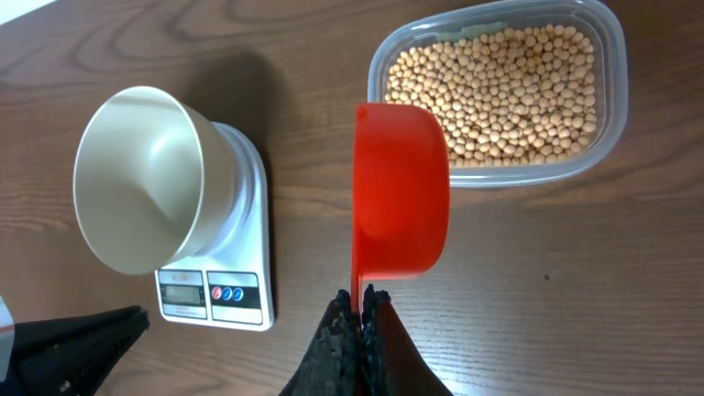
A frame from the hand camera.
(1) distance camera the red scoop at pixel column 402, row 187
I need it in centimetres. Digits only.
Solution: 9.9
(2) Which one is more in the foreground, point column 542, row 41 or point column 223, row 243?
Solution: point column 542, row 41
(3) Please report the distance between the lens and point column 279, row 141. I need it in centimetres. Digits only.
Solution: 37.7
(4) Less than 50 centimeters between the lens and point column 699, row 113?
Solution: yes
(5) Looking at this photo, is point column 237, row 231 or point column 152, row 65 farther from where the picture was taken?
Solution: point column 152, row 65
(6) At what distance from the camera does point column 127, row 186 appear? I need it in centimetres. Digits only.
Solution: 37.8
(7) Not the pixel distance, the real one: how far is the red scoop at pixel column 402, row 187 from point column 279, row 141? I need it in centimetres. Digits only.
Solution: 29.7
